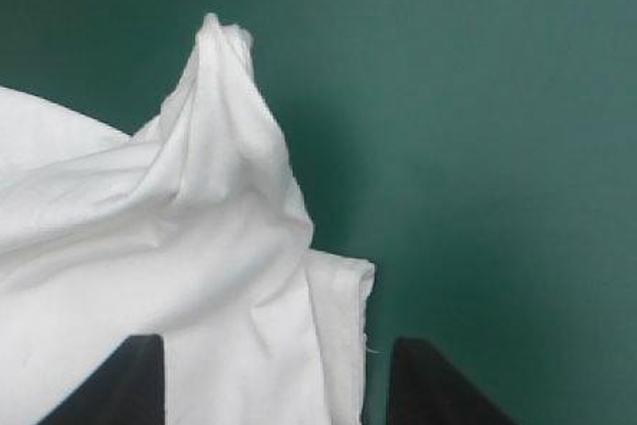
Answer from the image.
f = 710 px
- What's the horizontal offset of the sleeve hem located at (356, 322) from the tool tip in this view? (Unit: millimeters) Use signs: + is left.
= -28
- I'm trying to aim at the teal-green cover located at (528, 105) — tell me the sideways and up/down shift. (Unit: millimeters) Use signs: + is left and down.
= (-85, -19)
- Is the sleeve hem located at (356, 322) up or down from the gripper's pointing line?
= down
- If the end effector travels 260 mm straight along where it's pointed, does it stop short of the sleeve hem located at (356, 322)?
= Nope
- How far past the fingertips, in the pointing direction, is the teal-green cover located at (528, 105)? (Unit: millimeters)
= 131
